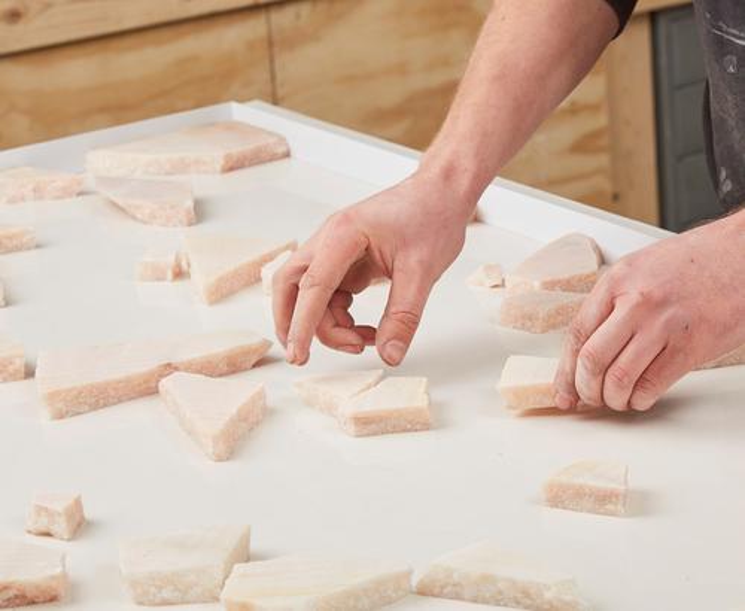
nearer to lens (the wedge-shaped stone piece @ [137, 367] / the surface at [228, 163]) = wedge-shaped stone piece @ [137, 367]
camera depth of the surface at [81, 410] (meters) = 1.95
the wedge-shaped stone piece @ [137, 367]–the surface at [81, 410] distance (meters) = 0.07
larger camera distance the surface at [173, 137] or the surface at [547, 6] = surface at [173, 137]
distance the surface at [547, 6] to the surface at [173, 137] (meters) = 0.64
